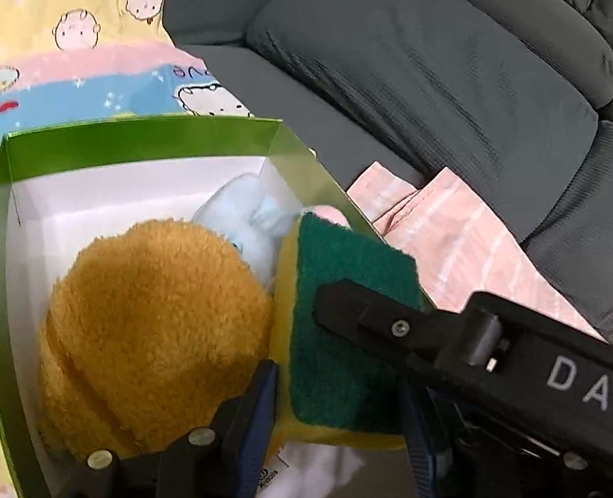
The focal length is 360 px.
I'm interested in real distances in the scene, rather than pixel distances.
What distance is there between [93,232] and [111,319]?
12.2 centimetres

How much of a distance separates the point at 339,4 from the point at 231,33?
233mm

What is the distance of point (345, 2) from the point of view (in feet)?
1.776

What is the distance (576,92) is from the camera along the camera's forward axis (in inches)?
18.53

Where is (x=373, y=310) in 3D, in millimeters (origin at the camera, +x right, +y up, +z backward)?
(19, -17, -97)

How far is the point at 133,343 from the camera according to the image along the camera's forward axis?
0.371ft

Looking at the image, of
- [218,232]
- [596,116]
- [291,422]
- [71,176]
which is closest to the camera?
[291,422]

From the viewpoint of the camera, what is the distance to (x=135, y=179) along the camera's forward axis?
0.723ft

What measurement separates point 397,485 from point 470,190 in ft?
1.455

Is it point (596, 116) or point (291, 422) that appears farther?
point (596, 116)

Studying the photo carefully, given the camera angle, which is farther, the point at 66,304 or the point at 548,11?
the point at 548,11

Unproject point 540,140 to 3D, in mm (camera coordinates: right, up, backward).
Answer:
(385, 195, -482)

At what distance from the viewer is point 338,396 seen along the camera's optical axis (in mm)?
105

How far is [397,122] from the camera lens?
0.533 m

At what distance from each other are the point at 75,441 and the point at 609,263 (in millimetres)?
723

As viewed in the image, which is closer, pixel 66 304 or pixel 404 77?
pixel 66 304

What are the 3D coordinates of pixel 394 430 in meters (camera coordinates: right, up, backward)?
(0.029, -0.061, -0.105)

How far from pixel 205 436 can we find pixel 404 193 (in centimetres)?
41.1

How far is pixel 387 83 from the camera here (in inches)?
20.67

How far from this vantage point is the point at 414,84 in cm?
51.5

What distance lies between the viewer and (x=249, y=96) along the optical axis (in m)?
0.478

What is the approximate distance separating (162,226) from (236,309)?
0.050 metres

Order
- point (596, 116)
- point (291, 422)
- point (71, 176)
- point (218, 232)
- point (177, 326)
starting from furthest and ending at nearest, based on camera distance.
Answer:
point (596, 116) > point (71, 176) > point (218, 232) > point (177, 326) > point (291, 422)
